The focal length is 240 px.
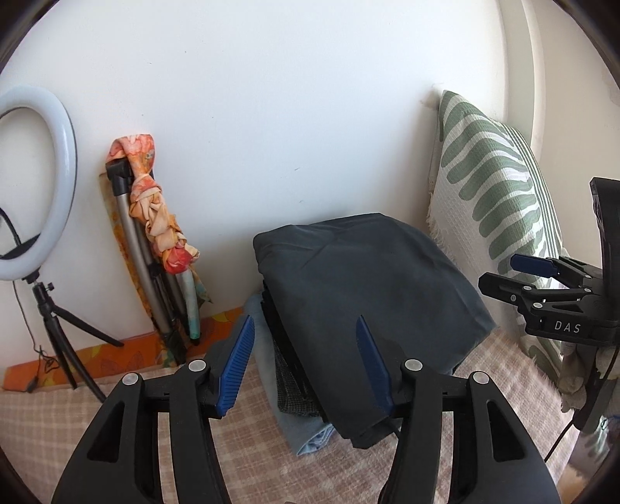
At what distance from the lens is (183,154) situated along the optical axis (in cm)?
25.7

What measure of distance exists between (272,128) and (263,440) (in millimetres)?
409

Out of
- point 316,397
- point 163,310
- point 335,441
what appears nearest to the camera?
point 316,397

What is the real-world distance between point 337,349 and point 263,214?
0.774 ft

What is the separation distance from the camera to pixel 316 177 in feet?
1.21

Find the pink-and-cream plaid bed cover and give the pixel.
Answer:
(47,427)

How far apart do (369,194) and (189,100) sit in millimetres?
348

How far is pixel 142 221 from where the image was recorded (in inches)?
8.61

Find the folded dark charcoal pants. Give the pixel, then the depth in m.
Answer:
[368,295], 0.257 m

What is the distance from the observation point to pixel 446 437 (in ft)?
0.68

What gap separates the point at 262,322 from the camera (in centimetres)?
35.2

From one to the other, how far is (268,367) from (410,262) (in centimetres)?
23.6

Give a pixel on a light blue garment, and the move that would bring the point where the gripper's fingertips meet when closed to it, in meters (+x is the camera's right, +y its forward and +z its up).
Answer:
(306, 430), offset (0.001, 0.086, -0.158)

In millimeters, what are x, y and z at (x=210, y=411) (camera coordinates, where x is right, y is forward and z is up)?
(-31, 61, -50)

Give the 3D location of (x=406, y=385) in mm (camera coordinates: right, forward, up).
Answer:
(35, 68, -44)

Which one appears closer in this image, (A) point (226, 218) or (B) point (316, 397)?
(B) point (316, 397)

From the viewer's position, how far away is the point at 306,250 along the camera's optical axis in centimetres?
29.6

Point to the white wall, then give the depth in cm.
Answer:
(271, 116), 28.4 cm

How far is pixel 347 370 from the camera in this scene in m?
0.18

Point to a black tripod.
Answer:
[55, 331]

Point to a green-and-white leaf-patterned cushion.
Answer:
(496, 217)

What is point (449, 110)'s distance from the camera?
358 mm

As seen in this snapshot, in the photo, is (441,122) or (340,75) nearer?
(340,75)
